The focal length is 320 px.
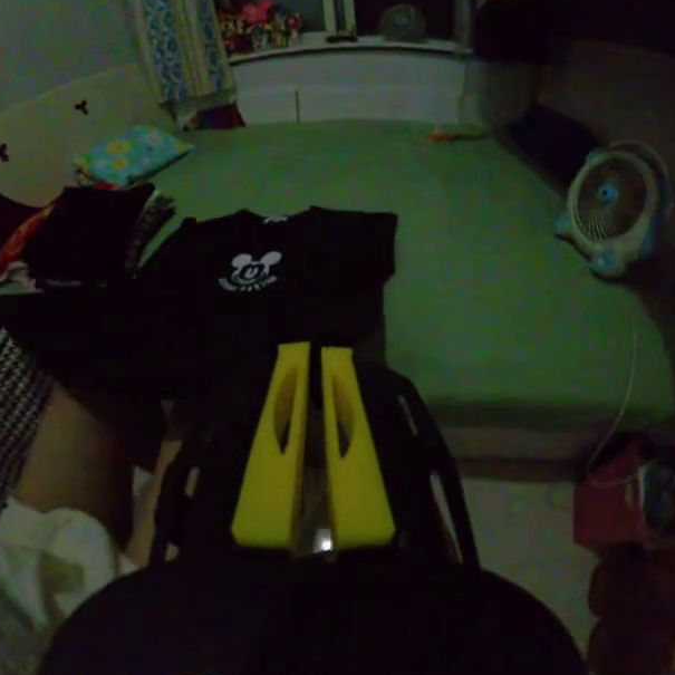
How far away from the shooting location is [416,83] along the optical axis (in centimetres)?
207.4

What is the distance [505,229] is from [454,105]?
1.89m

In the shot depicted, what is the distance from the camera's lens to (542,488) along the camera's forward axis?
3.867 feet

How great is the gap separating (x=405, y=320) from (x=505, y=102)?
2.53 meters

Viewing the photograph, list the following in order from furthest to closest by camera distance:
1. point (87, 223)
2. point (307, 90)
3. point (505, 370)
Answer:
1. point (307, 90)
2. point (87, 223)
3. point (505, 370)

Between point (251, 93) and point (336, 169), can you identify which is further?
point (251, 93)

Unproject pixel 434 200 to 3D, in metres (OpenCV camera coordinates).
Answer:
(0.410, -0.583, 1.234)

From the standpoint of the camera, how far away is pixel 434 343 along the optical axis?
2.625 feet

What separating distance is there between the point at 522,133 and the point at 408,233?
1.66 metres

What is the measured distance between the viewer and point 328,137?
193.6cm

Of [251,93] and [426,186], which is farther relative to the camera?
[251,93]

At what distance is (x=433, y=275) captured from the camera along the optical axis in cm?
93.7

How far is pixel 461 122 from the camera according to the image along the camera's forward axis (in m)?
2.23

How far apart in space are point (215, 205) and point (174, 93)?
1979mm

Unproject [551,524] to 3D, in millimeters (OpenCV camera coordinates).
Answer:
(984, 823, 1065)

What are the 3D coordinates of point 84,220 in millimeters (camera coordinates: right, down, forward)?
(-1085, -528, 1047)

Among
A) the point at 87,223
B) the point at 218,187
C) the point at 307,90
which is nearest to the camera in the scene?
the point at 87,223

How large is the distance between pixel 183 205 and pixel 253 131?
1389mm

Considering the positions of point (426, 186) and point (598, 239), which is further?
point (426, 186)

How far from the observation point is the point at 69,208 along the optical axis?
1.06 meters

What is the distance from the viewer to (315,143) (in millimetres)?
1867

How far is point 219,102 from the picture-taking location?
91.43 inches

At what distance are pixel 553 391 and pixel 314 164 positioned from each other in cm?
155.3
